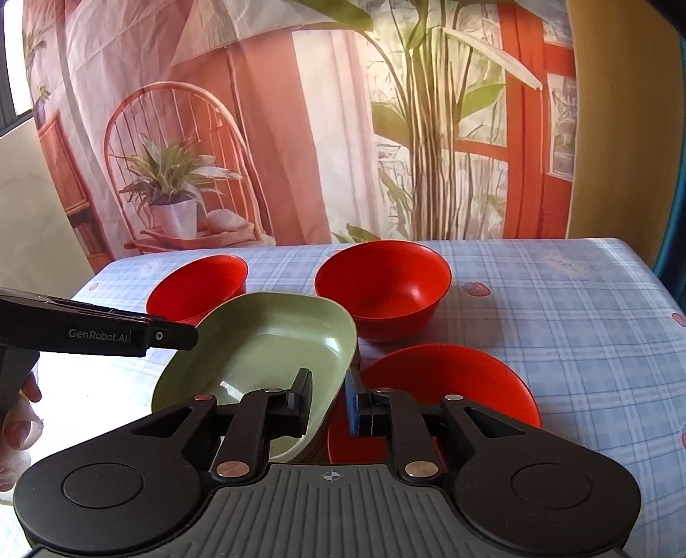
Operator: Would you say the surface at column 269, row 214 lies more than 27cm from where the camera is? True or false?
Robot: true
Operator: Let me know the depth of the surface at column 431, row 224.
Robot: About 47.6cm.
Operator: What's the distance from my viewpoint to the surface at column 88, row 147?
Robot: I'd say 54.4cm.
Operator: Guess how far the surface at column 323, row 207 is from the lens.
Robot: I'd say 51.3cm.
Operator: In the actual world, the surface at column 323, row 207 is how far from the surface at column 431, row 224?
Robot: Estimated: 17.9cm.
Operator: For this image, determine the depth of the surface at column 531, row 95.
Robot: 29.6cm.
